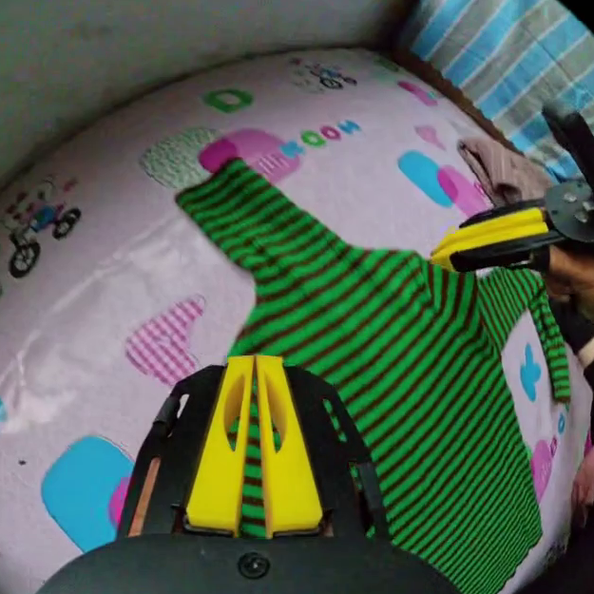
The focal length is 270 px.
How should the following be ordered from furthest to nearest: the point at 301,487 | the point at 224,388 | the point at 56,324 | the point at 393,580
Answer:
1. the point at 56,324
2. the point at 224,388
3. the point at 301,487
4. the point at 393,580

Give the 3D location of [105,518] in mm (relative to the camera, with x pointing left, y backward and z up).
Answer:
(180, -150, -205)

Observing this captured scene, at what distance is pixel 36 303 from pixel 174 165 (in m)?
0.246

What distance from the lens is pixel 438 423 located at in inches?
10.43

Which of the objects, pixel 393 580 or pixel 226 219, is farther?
pixel 226 219

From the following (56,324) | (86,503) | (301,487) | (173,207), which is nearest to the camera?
(301,487)

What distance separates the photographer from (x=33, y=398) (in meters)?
0.174

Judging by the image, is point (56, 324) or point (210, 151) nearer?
point (56, 324)

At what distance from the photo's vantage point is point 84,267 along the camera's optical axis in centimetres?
24.2

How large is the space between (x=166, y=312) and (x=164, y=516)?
226mm

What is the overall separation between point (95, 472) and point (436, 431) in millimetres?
370

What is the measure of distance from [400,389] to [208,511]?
26.0 cm

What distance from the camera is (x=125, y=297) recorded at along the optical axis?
0.241 metres

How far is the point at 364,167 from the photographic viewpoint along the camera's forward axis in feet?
1.310

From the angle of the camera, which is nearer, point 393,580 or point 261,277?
point 393,580

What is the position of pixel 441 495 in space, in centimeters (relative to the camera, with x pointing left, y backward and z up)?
(-18.5, -23.5, -21.4)

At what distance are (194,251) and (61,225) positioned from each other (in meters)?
0.190

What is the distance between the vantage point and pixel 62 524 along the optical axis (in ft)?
0.425

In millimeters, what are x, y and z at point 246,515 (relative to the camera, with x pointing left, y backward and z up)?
(38, -181, -191)

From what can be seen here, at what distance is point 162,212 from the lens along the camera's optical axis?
0.949 ft

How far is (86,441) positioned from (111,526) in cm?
9.2

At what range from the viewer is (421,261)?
1.091 ft

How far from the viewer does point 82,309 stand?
0.224 metres
